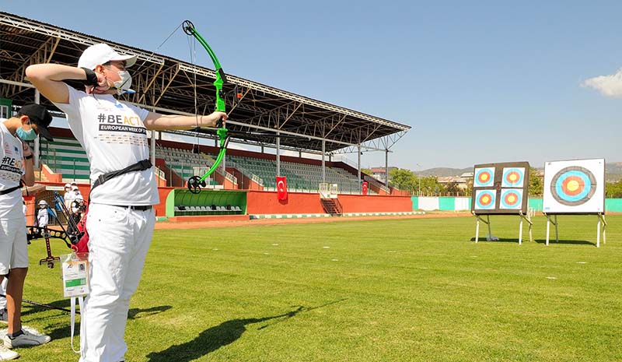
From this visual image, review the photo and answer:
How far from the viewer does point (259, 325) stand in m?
4.66

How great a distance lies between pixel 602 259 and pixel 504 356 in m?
7.42

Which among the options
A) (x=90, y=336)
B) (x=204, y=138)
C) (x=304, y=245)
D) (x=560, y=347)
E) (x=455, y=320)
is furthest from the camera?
(x=204, y=138)

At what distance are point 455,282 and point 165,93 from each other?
30.3 m

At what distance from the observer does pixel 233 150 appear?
4512 cm

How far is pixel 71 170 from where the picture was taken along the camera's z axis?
28.4m

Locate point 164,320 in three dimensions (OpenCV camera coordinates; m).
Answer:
(-1.52, 1.44, 4.87)

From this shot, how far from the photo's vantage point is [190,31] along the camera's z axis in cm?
539

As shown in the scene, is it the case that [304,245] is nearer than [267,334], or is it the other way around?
[267,334]

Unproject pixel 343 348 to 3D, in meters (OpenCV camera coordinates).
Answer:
(0.27, 1.38, 3.88)

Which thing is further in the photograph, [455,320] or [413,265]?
[413,265]

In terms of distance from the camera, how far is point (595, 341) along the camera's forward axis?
4020 millimetres

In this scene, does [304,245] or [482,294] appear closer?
[482,294]

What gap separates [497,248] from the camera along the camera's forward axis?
12.1 metres

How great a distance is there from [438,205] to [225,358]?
208 feet

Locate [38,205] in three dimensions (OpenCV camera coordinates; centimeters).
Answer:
(-298, 26, 514)

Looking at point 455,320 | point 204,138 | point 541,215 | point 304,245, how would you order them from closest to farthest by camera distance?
point 455,320 → point 304,245 → point 204,138 → point 541,215

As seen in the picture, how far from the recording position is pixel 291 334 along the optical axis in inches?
169

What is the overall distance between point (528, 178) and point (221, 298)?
483 inches

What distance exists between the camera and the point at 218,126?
4.04 metres

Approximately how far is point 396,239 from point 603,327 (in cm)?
1088

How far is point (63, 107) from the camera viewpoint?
10.3 ft

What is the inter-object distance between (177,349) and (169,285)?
3.11 metres
